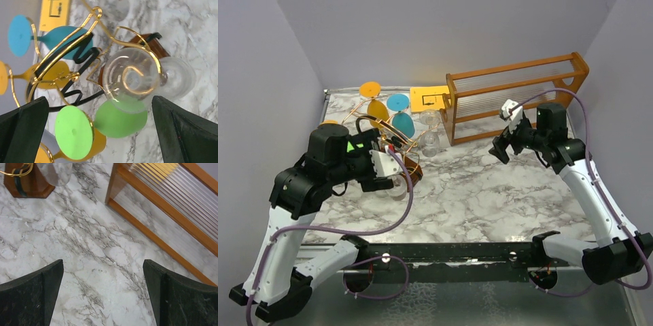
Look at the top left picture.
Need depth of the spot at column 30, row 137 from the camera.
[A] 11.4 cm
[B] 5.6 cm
A
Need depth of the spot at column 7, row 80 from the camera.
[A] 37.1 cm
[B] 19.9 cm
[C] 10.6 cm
A
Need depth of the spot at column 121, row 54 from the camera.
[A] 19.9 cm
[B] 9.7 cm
A
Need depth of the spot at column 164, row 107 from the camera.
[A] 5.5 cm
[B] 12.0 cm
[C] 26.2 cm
B
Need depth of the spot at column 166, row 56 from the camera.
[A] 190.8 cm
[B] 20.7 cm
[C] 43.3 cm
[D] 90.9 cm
C
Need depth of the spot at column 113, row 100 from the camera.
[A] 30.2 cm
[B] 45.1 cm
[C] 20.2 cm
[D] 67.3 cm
C
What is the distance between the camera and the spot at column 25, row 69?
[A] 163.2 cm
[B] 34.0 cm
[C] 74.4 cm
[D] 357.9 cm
C
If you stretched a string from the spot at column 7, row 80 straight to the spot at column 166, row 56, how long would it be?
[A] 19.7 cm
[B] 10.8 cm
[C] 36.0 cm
C
